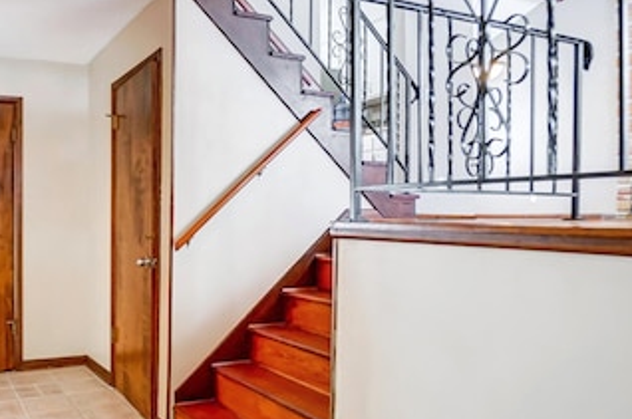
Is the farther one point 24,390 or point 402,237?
point 24,390

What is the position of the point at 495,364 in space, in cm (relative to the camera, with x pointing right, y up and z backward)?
(43, -39, -155)

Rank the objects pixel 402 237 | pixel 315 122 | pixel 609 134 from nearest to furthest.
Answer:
pixel 402 237 < pixel 315 122 < pixel 609 134

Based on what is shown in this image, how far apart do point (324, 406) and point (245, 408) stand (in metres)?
0.52

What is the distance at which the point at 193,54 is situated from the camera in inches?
123

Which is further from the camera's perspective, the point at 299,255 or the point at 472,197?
the point at 472,197

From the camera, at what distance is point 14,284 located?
409 cm

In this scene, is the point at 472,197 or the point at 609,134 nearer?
the point at 472,197

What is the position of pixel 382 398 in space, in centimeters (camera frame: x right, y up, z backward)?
(19, -59, -186)

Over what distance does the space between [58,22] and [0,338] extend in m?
2.42

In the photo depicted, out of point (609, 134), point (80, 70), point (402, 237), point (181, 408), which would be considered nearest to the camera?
point (402, 237)

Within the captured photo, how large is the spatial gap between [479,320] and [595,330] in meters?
0.29

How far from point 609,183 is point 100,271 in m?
4.63

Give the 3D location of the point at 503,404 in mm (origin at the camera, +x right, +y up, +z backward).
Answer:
(440, -480, -1527)

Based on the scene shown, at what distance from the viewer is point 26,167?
4.16 m

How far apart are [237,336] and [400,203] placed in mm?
1286

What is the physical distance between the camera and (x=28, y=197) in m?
4.16

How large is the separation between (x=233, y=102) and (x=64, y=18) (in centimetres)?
125

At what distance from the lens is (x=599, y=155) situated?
5820 mm

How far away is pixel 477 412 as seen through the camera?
1.58m

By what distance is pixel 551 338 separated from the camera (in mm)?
1440

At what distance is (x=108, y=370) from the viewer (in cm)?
399

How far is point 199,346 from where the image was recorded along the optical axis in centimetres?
315
